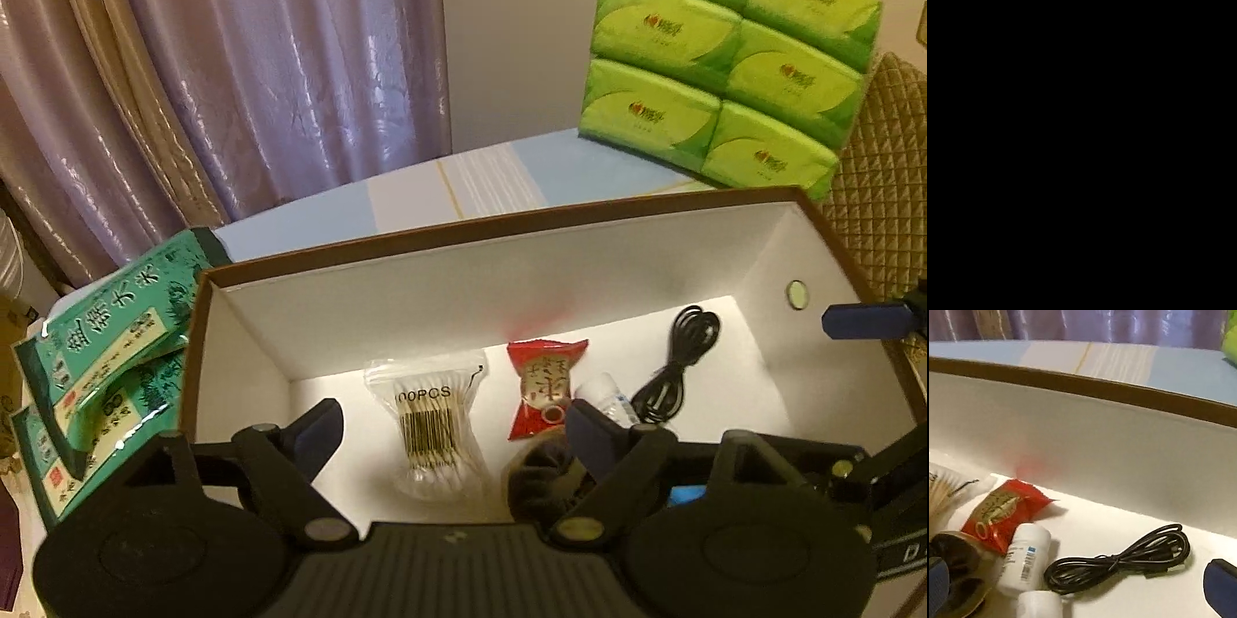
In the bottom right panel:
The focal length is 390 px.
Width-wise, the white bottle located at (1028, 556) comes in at 0.027 meters.
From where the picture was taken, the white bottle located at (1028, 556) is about 0.242 meters away.
